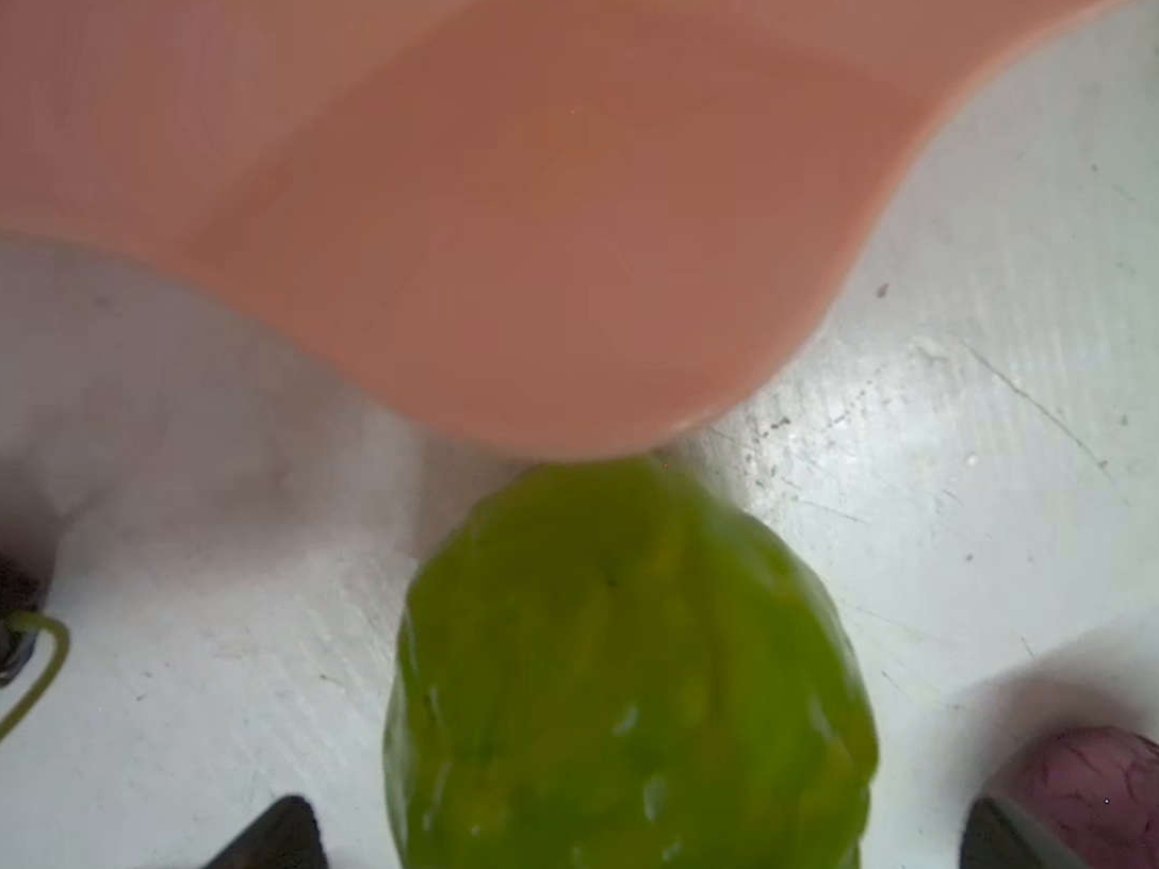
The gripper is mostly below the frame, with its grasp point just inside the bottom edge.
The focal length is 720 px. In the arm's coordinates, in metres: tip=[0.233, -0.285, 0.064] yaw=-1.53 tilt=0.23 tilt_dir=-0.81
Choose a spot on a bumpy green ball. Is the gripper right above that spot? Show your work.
Bumpy green ball: at (630, 728)
Going straight down, the gripper lands at: (631, 851)
Offset right in the picture ≈ -0.002 m
Offset up in the picture ≈ 0.024 m
Picture right, in the arm's axes = (cos(yaw), sin(yaw)) = (cos(-1.53), sin(-1.53)) = (0.041, -0.999)
Picture up, in the arm's axes = (-sin(yaw), cos(yaw)) = (0.999, 0.041)
Move = offset right · picture right + offset up · picture up = -0.002 · (0.041, -0.999) + 0.024 · (0.999, 0.041) = (0.024, 0.003) m
Target = tip + move = (0.233, -0.285) + (0.024, 0.003) = (0.257, -0.282) m
Distance to move = √(0.024² + 0.003²) = 0.024 m
Lined up (within 0.02 m)? 0.024 ≥ 0.02, so no
